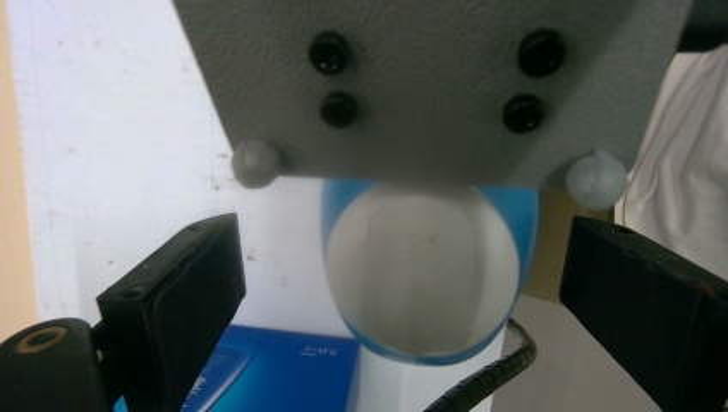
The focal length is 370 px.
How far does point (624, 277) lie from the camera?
0.075 metres

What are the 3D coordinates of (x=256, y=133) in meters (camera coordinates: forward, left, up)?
(0.073, 0.021, 0.014)

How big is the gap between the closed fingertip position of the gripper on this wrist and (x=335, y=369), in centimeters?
26.1

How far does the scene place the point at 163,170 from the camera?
36.7 centimetres

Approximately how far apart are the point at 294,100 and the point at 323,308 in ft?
1.082

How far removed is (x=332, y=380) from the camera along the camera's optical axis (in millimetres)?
317

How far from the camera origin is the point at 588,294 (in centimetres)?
8.6

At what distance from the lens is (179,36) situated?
342 mm

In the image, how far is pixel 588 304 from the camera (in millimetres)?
86

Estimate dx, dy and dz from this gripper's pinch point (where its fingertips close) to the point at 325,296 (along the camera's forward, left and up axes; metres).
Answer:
(0.261, 0.048, -0.084)

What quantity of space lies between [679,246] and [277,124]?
0.435m

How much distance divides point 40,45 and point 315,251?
33.2 cm

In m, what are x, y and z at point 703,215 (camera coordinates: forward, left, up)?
(0.340, -0.314, -0.009)

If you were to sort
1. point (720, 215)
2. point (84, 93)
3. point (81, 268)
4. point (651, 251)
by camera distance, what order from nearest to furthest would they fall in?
point (651, 251) → point (720, 215) → point (84, 93) → point (81, 268)

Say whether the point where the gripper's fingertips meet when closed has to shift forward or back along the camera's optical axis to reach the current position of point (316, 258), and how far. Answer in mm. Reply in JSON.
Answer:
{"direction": "forward", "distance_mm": 254}

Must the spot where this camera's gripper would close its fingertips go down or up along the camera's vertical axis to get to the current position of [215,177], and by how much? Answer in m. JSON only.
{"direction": "up", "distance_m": 0.034}

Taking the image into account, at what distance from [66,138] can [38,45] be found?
8.9 centimetres

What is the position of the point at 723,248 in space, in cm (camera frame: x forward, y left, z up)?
(33.8, -33.0, -3.8)

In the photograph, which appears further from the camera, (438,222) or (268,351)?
(268,351)

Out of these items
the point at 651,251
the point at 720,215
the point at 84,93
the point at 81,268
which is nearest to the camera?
the point at 651,251

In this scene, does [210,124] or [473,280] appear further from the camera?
[210,124]

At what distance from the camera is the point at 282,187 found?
357mm

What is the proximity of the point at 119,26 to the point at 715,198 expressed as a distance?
56.7 centimetres

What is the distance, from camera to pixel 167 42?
34.3 cm

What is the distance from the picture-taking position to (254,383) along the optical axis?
0.312m

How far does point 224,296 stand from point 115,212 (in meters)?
0.368

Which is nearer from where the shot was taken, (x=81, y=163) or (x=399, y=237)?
(x=399, y=237)
